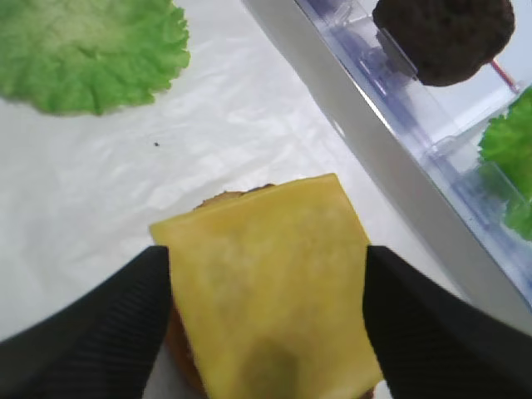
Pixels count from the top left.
How far ahead of the fingertips is the cheese seen at (268, 262), measured along the gripper's pointing direction? About 2.4 cm
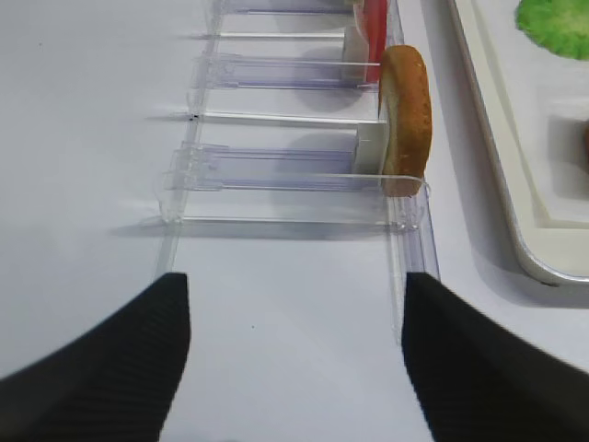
How far ahead of the fingertips is the tray seen at (550, 239), measured along the gripper's pointing direction? About 16.7 cm
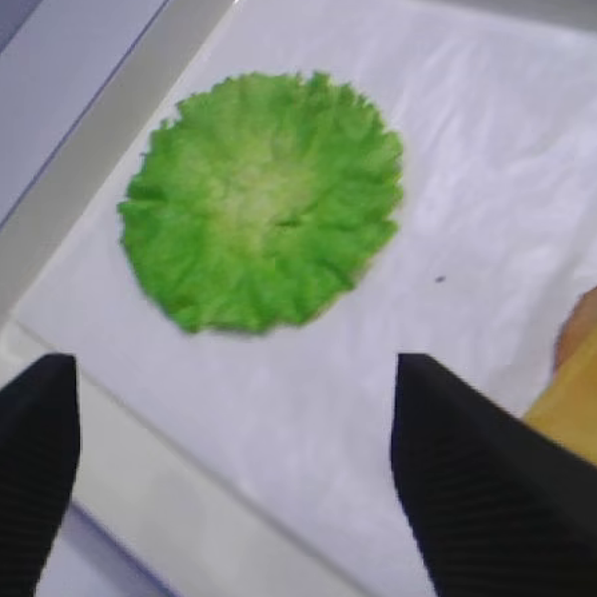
How far ahead of the fingertips is the tray seen at (213, 542), measured along the gripper's pointing direction? About 5.5 cm
